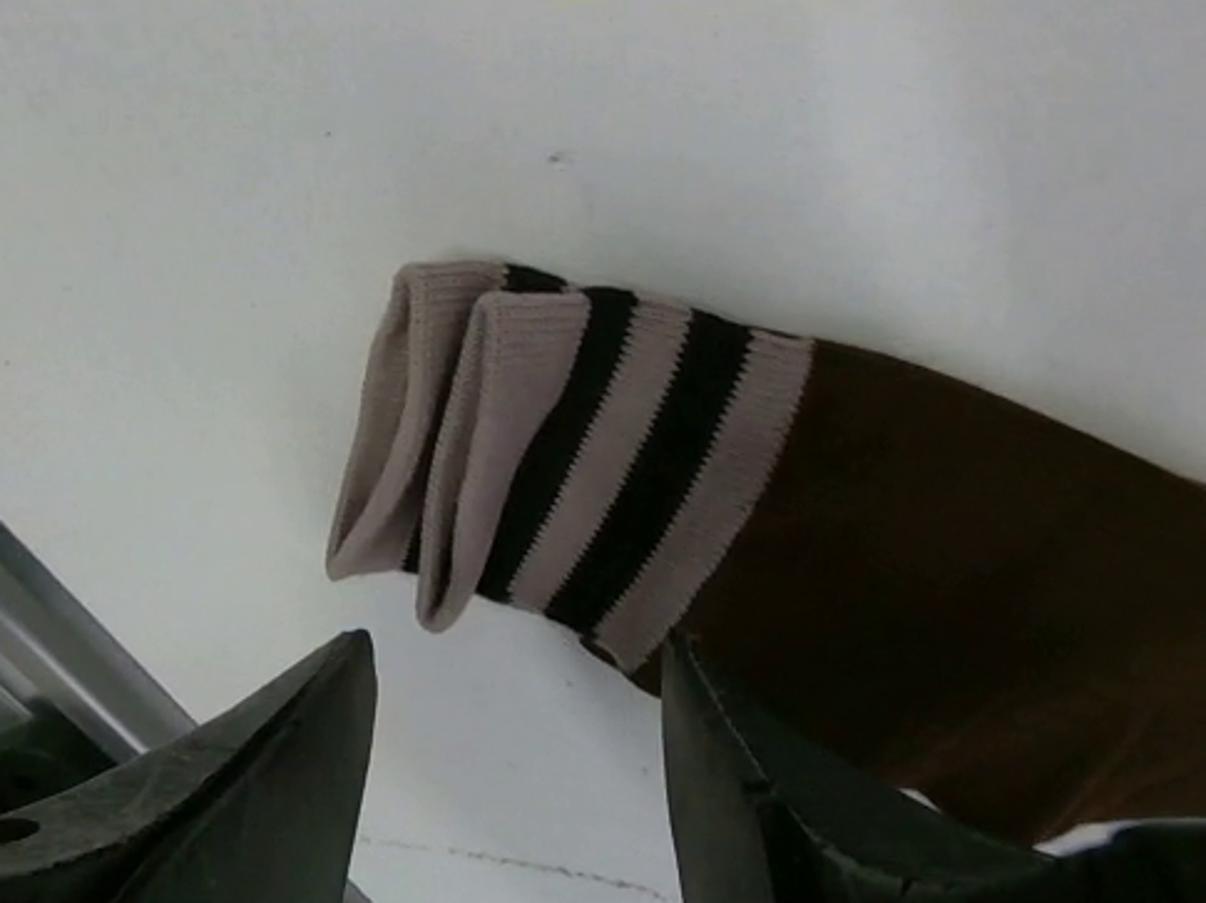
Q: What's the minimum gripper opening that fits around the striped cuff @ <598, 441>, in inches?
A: About 2.8 in, judging by the image.
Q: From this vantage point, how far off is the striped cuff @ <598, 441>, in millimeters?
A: Somewhere near 171 mm.
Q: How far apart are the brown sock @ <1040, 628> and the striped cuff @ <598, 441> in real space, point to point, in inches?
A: I get 3.5 in.
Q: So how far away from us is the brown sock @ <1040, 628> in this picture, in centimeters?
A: It's 17.9 cm away.
